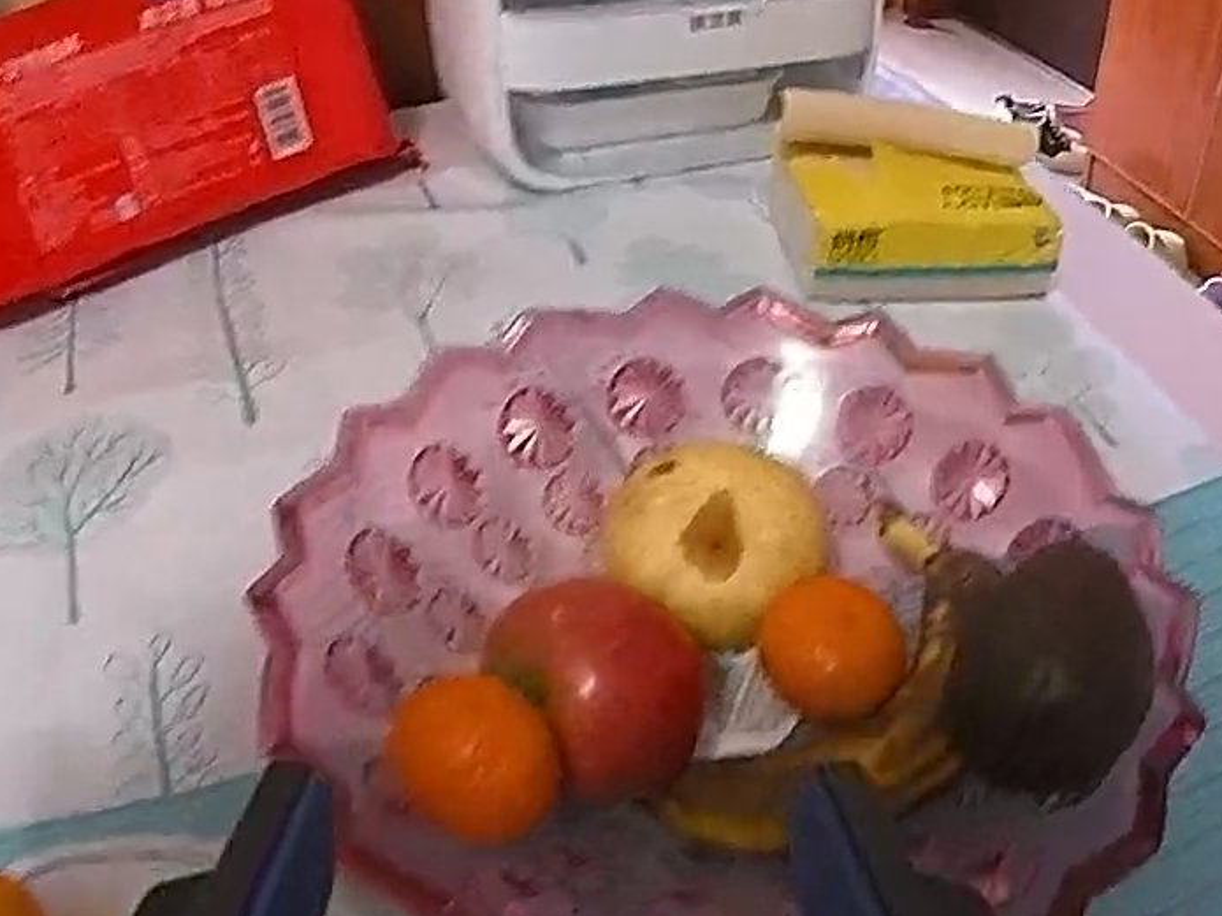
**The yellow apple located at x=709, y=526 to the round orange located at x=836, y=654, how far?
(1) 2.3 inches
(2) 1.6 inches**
(1) 2.3 inches

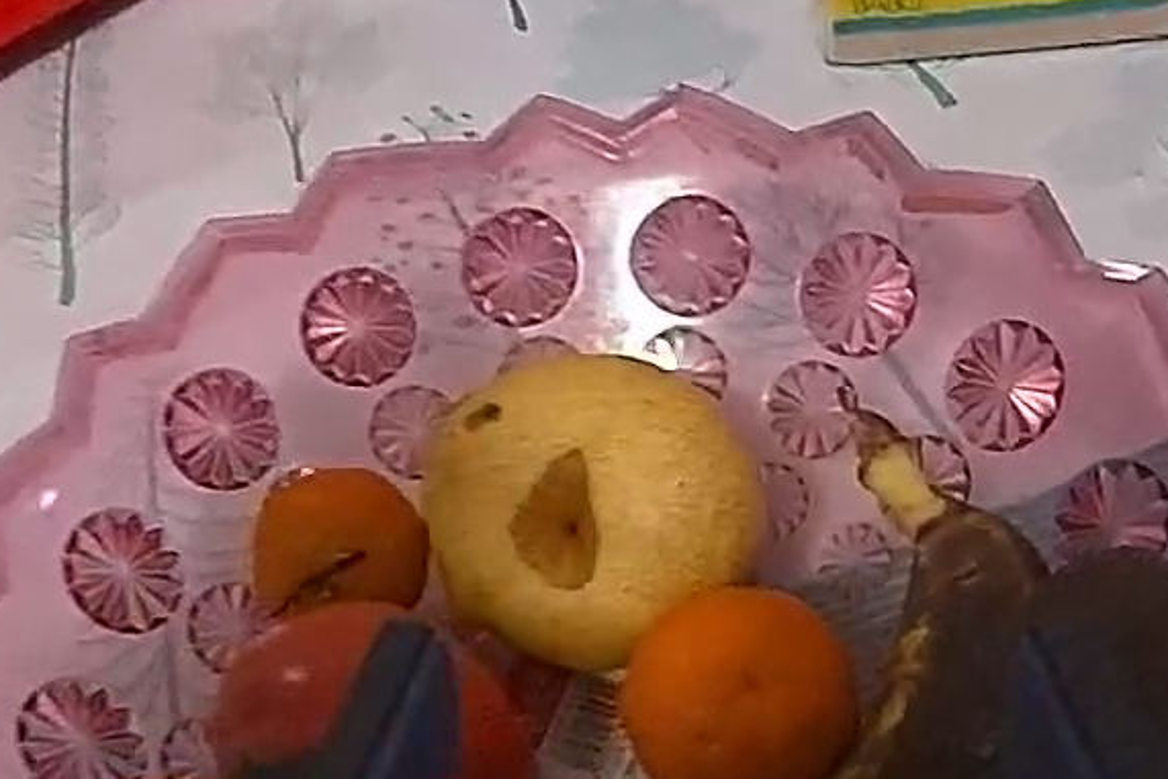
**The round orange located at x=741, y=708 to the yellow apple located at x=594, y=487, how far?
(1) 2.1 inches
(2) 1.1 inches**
(1) 2.1 inches

